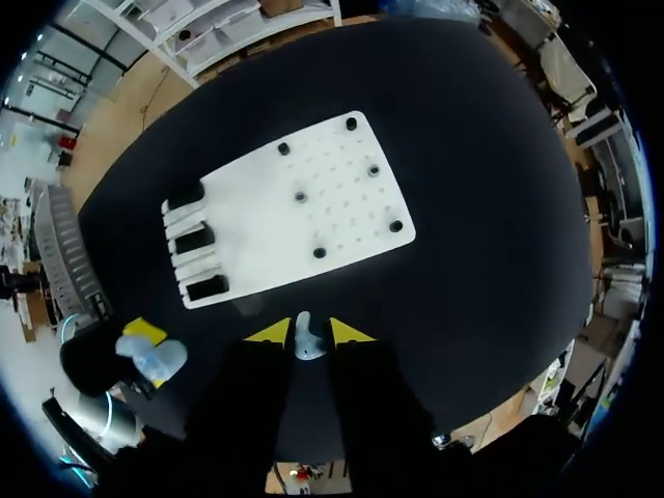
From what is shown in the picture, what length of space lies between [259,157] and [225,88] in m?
0.158

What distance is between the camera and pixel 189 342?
25.7 centimetres

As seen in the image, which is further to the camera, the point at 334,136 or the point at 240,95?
the point at 240,95

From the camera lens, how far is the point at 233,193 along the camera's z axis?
0.783ft

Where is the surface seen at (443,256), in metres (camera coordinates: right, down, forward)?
(0.135, 0.016, 0.211)

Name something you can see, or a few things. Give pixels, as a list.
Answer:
- earbud [302,339]

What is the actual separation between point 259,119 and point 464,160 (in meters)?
0.257

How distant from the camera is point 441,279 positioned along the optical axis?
211mm

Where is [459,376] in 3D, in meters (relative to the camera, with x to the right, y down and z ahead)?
(0.184, 0.176, 0.204)

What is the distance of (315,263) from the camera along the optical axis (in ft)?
0.739

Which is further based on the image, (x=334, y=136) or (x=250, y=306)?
(x=250, y=306)

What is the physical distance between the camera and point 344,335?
0.307 ft

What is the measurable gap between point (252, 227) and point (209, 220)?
6.2 centimetres

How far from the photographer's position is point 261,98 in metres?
0.243

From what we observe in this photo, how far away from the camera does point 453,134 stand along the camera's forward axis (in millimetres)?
207

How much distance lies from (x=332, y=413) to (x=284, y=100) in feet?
1.375

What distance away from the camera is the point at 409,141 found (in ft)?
0.708
